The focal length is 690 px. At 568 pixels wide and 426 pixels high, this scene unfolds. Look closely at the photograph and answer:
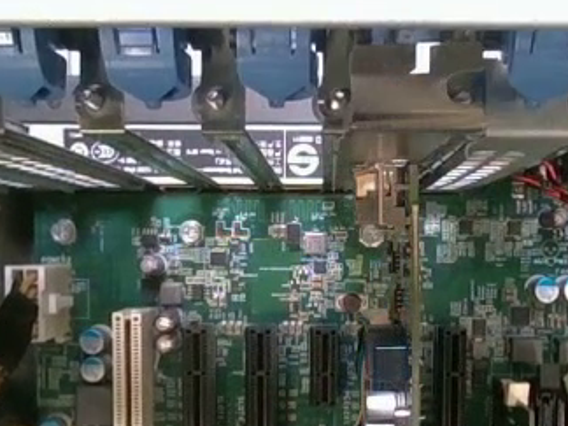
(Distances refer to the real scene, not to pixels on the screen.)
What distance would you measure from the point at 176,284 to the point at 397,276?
0.237 ft

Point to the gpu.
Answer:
(402, 391)

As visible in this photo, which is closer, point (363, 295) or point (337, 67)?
point (337, 67)

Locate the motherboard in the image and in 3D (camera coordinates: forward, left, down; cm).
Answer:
(277,267), at (22.6, 0.2, 1.8)

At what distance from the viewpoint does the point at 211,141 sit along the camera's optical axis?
0.133m

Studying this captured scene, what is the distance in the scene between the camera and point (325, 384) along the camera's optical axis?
0.218 metres

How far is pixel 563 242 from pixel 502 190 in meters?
0.027

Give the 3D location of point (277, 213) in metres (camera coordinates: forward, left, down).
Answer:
(0.227, 0.002, 0.000)

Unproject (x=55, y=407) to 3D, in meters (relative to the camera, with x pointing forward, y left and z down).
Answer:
(0.226, 0.075, 0.064)

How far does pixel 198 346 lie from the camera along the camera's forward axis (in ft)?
0.721

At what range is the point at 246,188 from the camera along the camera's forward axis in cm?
22.5

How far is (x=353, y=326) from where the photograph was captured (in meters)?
0.223

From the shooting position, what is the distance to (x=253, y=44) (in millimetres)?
104

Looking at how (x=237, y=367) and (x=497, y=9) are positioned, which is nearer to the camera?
(x=497, y=9)

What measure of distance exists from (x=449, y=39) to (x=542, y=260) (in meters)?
0.127

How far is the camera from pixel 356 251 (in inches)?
8.85

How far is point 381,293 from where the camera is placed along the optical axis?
0.732 feet

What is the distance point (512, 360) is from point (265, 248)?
89 mm

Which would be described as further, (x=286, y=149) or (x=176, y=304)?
(x=176, y=304)
